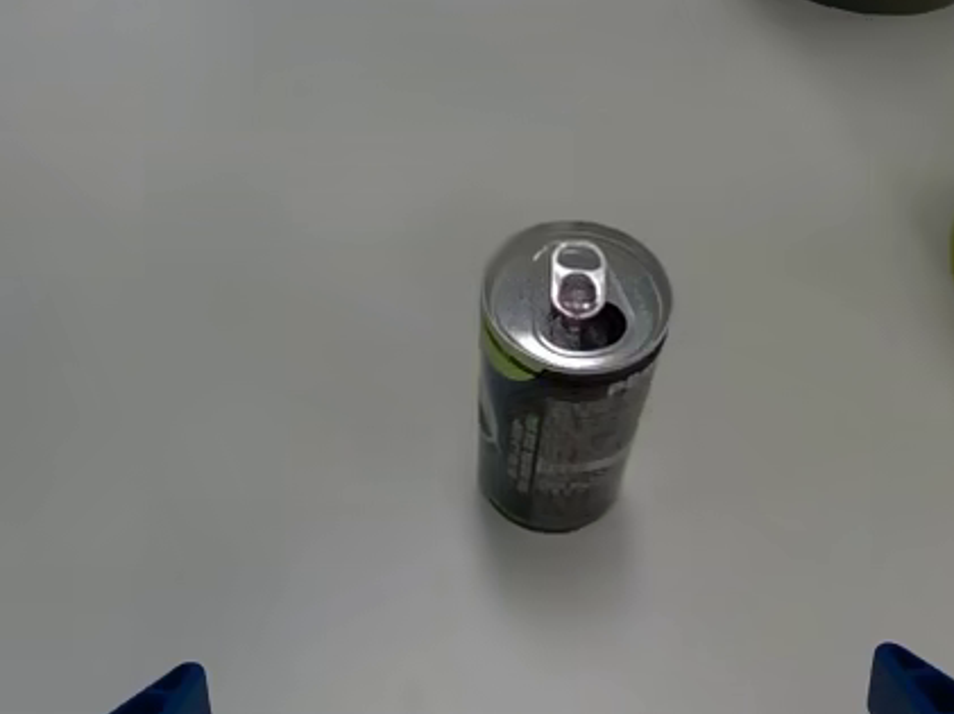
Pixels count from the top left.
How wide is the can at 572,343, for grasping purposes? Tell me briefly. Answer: The true width of the can at 572,343 is 4.7 centimeters.
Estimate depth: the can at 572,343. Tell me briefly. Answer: The can at 572,343 sits 23.1 centimeters from the camera.
